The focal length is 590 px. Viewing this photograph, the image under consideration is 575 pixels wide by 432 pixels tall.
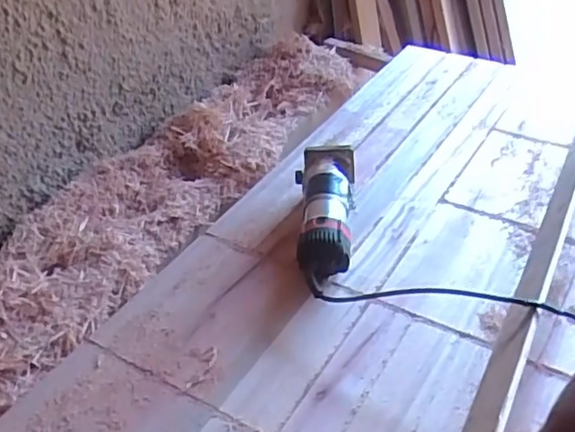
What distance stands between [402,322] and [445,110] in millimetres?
572

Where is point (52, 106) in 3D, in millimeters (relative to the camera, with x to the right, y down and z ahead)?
(-383, -179, 994)

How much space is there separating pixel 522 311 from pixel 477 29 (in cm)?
142.0

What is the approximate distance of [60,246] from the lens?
95.8 centimetres

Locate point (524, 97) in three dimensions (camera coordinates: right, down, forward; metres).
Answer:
(0.495, -0.247, 1.209)

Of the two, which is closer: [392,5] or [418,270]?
[418,270]

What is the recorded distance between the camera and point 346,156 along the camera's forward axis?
963 mm

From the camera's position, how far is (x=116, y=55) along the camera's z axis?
1.082 meters

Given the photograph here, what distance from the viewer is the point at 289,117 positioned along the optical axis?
4.297ft

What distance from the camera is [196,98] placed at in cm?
127.1

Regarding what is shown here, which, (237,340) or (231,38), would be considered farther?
(231,38)

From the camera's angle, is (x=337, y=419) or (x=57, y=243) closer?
(x=337, y=419)

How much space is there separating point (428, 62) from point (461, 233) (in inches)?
24.75

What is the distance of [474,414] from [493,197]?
1.548ft

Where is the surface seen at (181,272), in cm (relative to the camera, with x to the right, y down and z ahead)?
(-15.5, 8.4, 88.2)

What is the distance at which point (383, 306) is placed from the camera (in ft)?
2.605

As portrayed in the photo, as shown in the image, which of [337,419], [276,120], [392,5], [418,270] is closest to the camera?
[337,419]

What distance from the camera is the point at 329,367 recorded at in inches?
28.85

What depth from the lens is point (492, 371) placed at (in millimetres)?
623

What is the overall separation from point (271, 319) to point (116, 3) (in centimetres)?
62.4

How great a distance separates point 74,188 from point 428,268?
24.05 inches

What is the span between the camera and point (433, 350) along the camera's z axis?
73.6cm

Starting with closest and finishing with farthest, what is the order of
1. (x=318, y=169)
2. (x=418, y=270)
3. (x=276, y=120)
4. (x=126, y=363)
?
1. (x=126, y=363)
2. (x=418, y=270)
3. (x=318, y=169)
4. (x=276, y=120)
